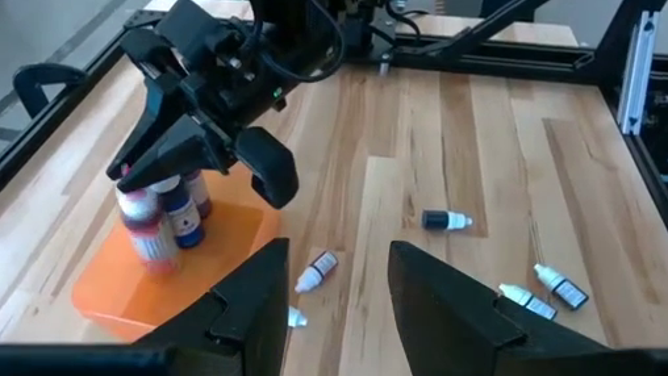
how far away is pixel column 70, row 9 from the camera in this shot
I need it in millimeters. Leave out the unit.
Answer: 2667
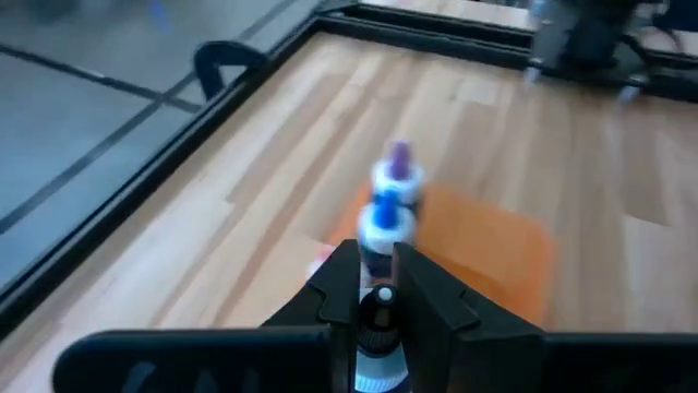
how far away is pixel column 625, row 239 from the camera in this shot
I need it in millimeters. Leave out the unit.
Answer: 296
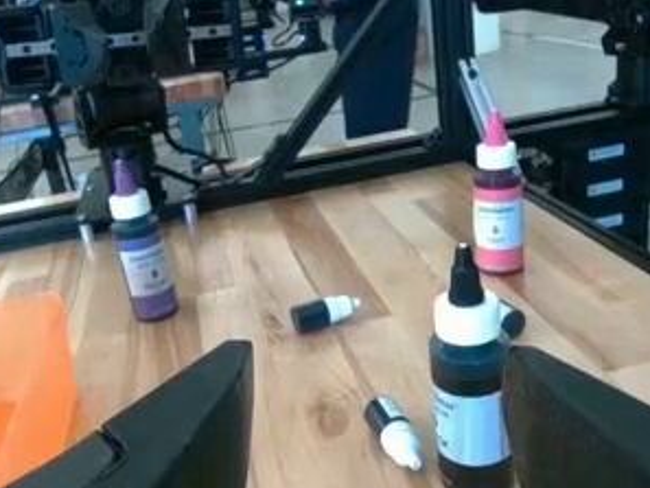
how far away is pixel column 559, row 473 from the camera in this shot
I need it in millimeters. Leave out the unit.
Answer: 87
